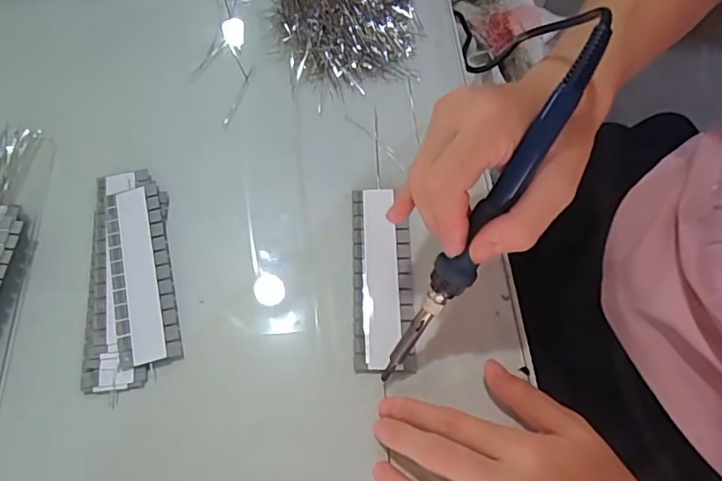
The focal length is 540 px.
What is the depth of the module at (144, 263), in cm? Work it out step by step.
Edge pixels: (133, 186), (153, 365)
True size ≈ 12.3 cm
Size in pixels = √((153 − 133)² + (365 − 186)²) = 180 px
Depth = focal length × true size ÷ size in pixels = 540 × 12.3 ÷ 180 = 36.9 cm
